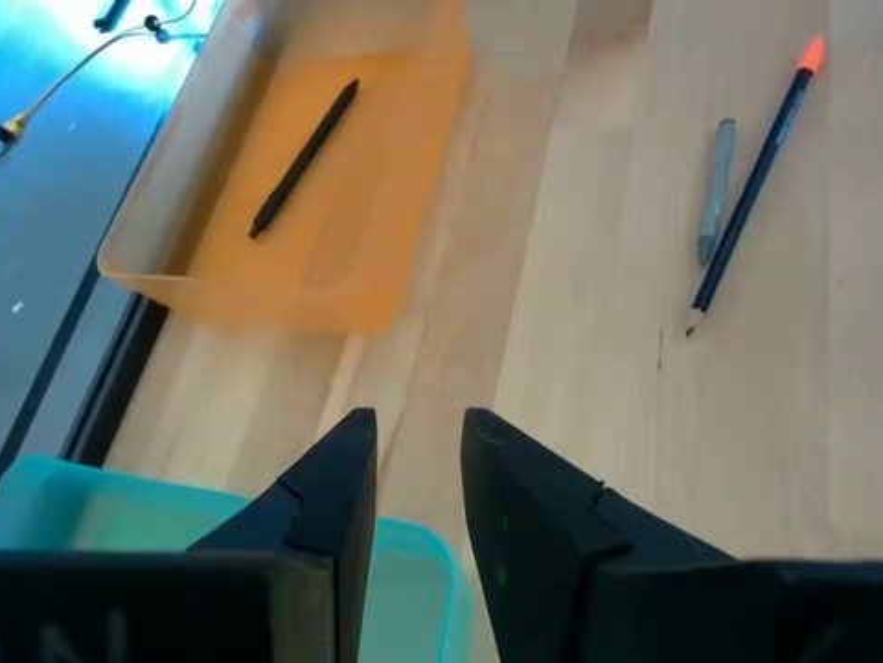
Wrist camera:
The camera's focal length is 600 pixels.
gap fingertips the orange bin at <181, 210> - 0.37 meters
